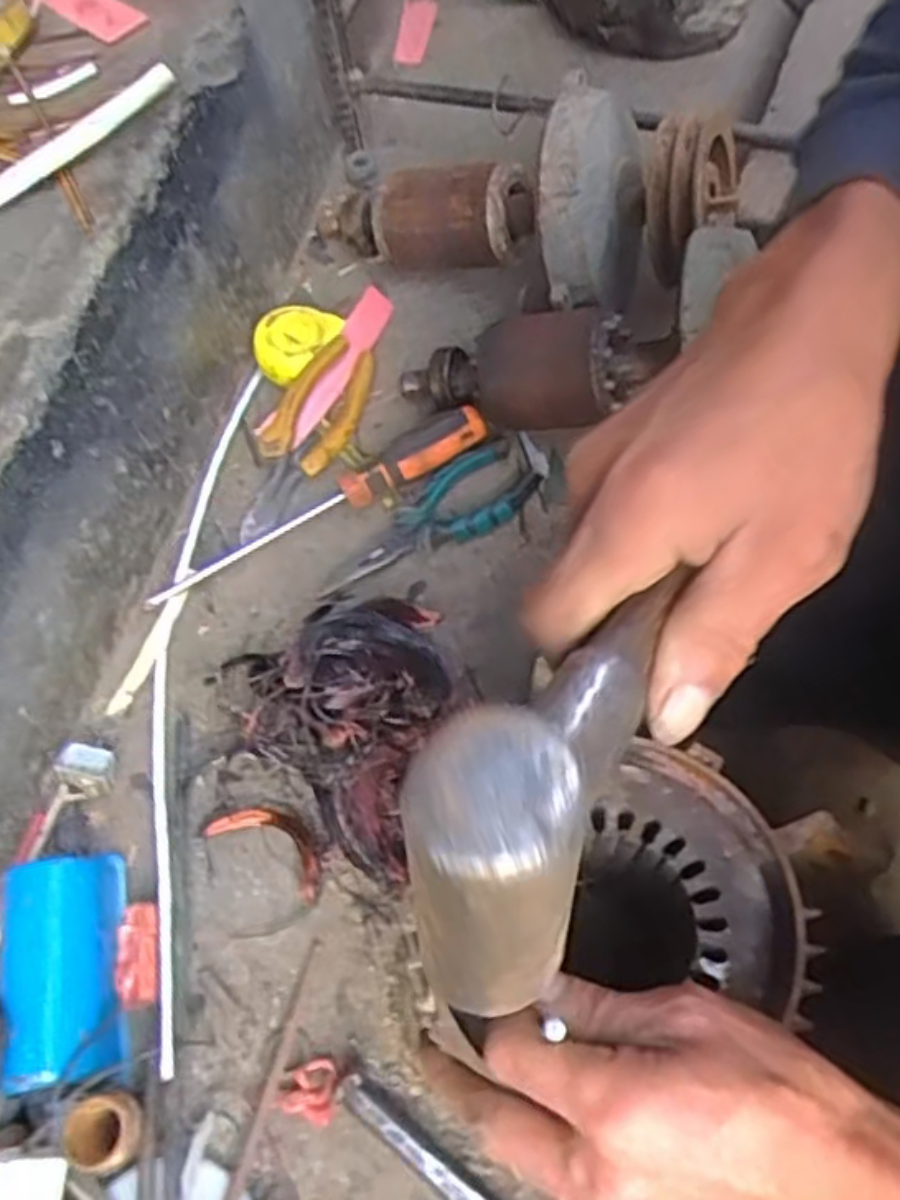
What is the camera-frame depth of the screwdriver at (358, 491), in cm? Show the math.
Edge pixels: (156, 607), (483, 416)
True size across the line of sight ≈ 25.0 cm
Apparent size = √((483 - 156)² + (607 - 416)²) = 379 px
Focal length ≈ 940 px
Distance = focal length · true size / apparent size = 940 · 25.0 / 379 = 62.0 cm
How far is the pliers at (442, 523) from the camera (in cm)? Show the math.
Edge pixels: (329, 578), (550, 468)
True size across the line of sight ≈ 16.3 cm
Apparent size = √((550 - 329)² + (578 - 468)²) = 247 px
Distance = focal length · true size / apparent size = 940 · 16.3 / 247 = 62.0 cm
